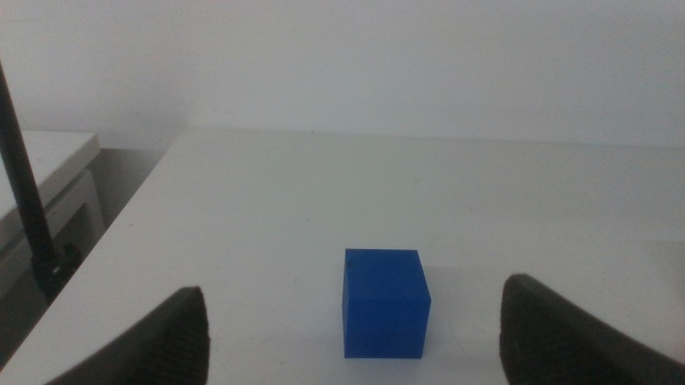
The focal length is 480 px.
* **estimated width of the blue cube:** 5.3 centimetres
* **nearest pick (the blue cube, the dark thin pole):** the blue cube
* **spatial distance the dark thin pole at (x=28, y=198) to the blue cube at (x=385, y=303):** 34.5 centimetres
